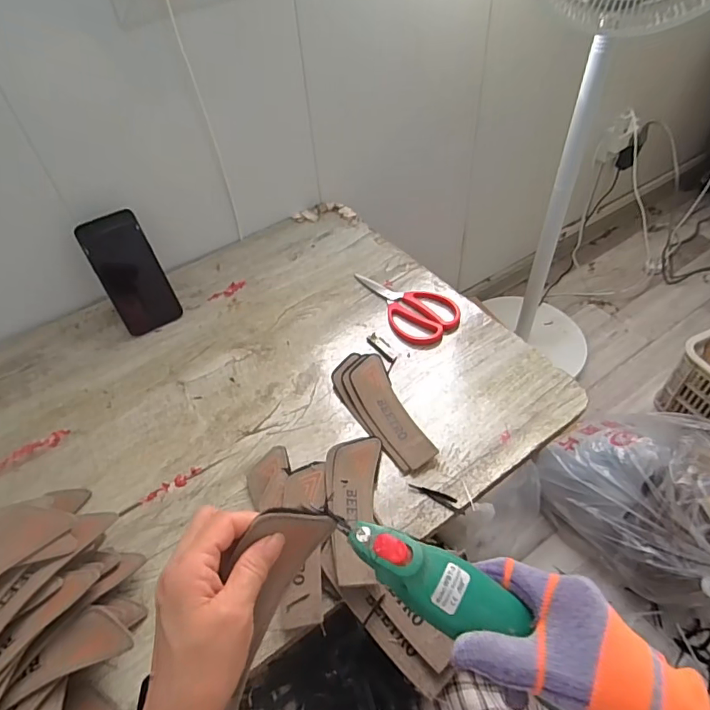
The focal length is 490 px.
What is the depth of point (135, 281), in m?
0.704
